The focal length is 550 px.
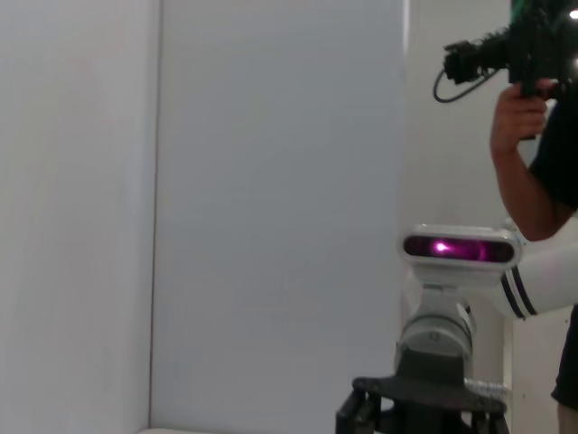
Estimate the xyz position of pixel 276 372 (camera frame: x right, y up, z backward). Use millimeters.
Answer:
(-9, -231, -829)

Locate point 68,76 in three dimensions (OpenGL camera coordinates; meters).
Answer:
(-0.257, 0.171, -0.664)

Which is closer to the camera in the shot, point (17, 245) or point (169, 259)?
point (17, 245)

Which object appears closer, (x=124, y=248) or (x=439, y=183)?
(x=124, y=248)

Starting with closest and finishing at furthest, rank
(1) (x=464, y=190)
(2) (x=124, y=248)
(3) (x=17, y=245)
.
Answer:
(3) (x=17, y=245) < (2) (x=124, y=248) < (1) (x=464, y=190)

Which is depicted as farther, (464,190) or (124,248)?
(464,190)

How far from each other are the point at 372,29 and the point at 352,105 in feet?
0.370

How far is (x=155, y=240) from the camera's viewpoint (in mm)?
864

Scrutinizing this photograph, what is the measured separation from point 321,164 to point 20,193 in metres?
0.413

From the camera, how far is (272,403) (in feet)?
2.725

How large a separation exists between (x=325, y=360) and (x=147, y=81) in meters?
0.499

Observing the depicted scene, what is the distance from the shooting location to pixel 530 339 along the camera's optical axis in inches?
65.45

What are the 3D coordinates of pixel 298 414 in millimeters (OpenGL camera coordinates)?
(23, -291, -823)

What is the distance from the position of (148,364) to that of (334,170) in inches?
16.25

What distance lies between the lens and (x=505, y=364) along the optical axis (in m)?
1.671

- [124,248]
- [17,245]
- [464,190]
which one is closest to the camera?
[17,245]

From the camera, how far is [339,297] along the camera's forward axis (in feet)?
2.667

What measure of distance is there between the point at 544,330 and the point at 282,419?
112.7 centimetres

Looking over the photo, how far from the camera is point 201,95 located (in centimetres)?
85.5

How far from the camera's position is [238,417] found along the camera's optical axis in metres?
0.839

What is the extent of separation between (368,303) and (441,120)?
1049mm

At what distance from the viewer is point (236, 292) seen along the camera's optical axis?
0.841 meters

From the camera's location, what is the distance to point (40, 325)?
0.615 metres
